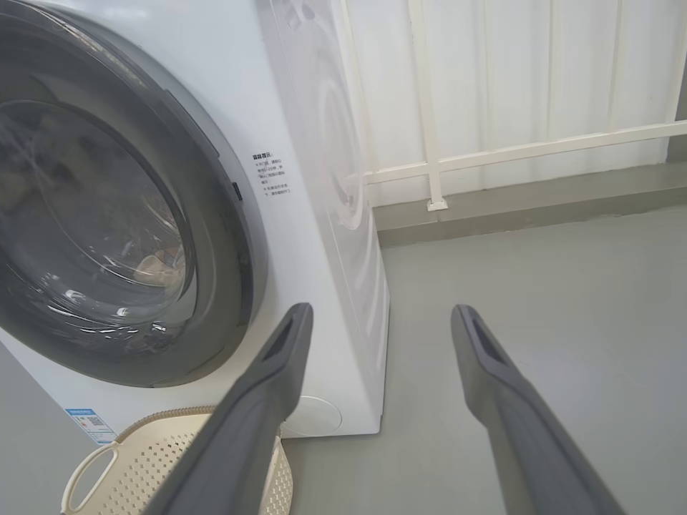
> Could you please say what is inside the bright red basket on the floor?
The basket is cream, not red.
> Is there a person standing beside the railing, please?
No, there is nobody standing beside the railing.
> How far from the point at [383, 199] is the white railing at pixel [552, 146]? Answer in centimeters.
55.4 centimeters
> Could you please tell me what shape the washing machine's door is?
Round
